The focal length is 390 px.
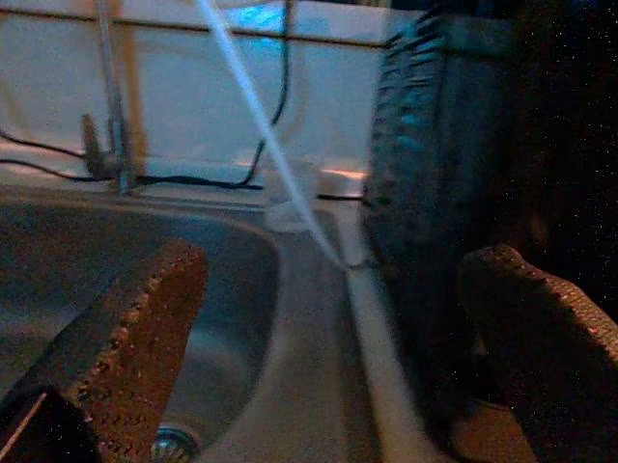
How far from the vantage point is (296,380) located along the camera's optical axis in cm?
20.7

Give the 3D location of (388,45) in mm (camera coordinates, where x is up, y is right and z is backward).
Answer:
(151, 69, -324)

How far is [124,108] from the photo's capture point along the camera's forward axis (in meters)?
0.482

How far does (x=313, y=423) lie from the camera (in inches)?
7.10

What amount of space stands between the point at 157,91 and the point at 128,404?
19.13 inches

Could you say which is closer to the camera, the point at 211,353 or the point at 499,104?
the point at 499,104

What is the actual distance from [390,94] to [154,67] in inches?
12.07

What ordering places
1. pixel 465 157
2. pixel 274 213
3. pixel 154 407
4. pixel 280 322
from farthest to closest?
1. pixel 274 213
2. pixel 280 322
3. pixel 465 157
4. pixel 154 407

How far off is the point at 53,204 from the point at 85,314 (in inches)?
17.93

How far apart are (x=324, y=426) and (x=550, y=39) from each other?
177mm

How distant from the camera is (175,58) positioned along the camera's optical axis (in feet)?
1.509

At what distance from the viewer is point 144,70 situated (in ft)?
1.529

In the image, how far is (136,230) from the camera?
1.456 feet

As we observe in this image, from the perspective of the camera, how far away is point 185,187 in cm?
50.8

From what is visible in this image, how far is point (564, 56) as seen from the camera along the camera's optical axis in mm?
120

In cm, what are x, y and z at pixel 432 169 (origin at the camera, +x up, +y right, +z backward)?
(2.8, 6.3, -19.3)

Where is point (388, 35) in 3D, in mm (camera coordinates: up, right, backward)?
(162, 70, -328)

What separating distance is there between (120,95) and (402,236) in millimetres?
373

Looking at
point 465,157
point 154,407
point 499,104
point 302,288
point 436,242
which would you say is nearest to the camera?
point 154,407

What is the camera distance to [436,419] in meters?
0.166

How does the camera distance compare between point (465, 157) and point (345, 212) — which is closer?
point (465, 157)

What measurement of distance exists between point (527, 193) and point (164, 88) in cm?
45.5
